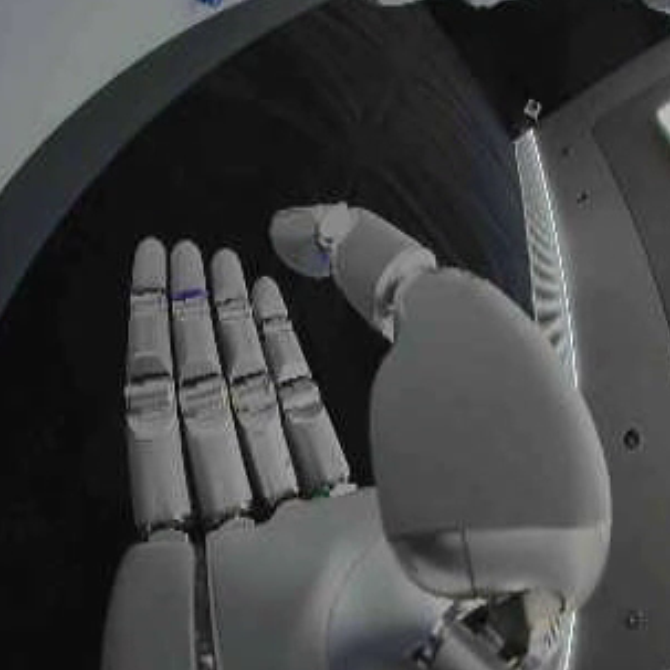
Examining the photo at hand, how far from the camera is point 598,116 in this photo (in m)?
1.751

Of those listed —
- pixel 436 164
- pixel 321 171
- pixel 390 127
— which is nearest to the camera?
pixel 321 171

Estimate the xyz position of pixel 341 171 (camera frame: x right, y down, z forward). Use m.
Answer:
(0.019, -0.438, 0.936)

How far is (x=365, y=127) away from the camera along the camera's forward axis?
3.479ft

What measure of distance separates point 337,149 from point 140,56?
2.790 feet

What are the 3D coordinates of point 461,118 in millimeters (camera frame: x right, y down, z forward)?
(860, -1203, 1726)

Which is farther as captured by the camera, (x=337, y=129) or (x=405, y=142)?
(x=405, y=142)

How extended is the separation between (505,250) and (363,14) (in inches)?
57.90

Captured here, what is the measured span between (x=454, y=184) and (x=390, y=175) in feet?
1.861

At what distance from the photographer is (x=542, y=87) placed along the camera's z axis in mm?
2239

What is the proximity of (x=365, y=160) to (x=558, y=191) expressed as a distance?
2.155 metres

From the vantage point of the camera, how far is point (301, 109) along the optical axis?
0.875m

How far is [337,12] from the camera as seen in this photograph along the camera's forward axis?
3.632ft

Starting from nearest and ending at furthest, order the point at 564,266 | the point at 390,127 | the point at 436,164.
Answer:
1. the point at 390,127
2. the point at 436,164
3. the point at 564,266

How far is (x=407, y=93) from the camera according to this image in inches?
52.42

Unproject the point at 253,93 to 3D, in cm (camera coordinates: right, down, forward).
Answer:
(-25.7, -57.9, 76.9)

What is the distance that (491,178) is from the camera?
6.189ft

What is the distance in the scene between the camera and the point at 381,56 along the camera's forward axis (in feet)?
4.104

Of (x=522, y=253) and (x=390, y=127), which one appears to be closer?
(x=390, y=127)

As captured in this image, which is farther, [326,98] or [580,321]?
[580,321]

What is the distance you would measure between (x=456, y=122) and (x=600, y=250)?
1232mm

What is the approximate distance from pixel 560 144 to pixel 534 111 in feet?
1.995

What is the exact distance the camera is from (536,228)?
216.0 cm
